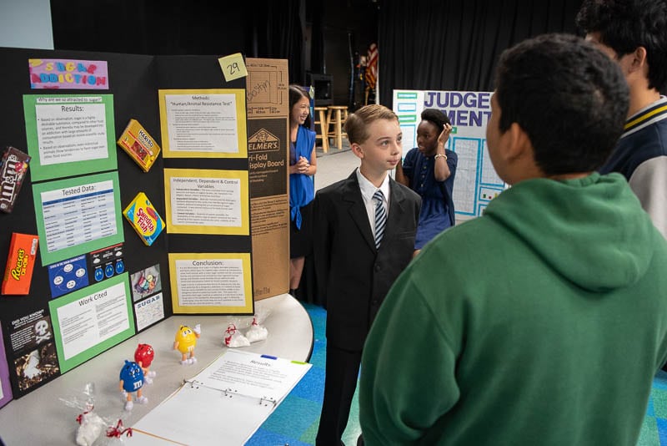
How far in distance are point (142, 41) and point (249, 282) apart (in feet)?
11.9

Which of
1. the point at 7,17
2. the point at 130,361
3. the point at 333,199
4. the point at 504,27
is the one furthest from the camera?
the point at 504,27

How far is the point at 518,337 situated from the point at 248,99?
124cm

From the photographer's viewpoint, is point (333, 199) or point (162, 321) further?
point (333, 199)

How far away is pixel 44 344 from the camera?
1081mm

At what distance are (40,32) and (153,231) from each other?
3158 mm

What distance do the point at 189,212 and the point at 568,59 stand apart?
3.59ft

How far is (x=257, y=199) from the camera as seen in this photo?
5.33ft

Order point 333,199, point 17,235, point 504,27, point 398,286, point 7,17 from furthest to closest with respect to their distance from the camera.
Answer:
point 504,27
point 7,17
point 333,199
point 17,235
point 398,286

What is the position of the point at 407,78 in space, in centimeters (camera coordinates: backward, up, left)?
(-629, 196, -100)

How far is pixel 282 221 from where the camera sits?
1673 millimetres

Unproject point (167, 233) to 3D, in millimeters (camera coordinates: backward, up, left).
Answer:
(-1387, -31, 496)

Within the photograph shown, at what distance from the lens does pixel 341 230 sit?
1646mm

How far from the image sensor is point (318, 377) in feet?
8.64

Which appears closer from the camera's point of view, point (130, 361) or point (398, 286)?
point (398, 286)

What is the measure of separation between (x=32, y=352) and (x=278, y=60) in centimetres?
116

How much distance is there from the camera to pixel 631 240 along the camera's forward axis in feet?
1.97

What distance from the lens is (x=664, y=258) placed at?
0.65 metres

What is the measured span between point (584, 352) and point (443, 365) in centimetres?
18

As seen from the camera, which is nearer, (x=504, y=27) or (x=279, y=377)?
(x=279, y=377)

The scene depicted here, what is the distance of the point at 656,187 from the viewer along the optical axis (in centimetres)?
105

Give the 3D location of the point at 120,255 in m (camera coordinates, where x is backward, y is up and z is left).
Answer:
(-1.25, -0.09, 0.57)

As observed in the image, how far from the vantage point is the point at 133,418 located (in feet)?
3.32
